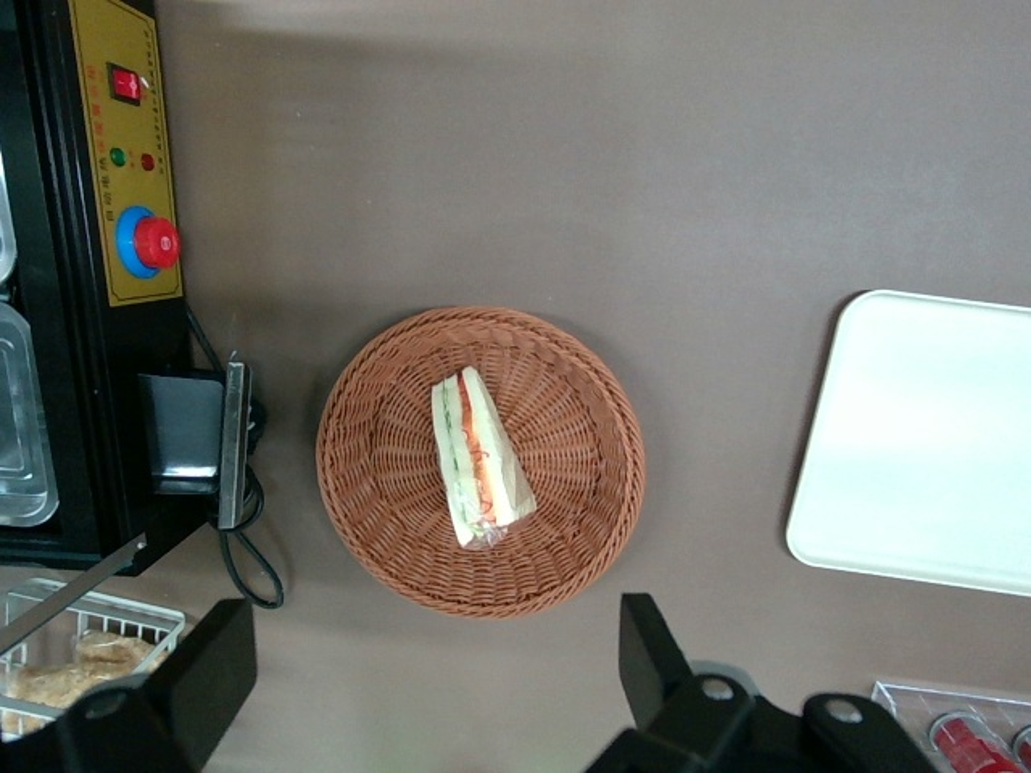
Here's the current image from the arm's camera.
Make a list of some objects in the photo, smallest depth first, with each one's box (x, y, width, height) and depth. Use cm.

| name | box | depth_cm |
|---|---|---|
| black machine | [0, 0, 208, 573] | 46.5 |
| wrapped sandwich | [432, 367, 104, 182] | 49.1 |
| clear plastic container | [0, 303, 58, 224] | 53.2 |
| white tray | [788, 290, 243, 306] | 57.2 |
| brown wicker basket | [317, 308, 327, 309] | 57.8 |
| clear plastic bin | [872, 681, 159, 92] | 63.1 |
| white plastic basket | [0, 578, 185, 163] | 65.9 |
| packaged bread | [2, 631, 153, 103] | 66.3 |

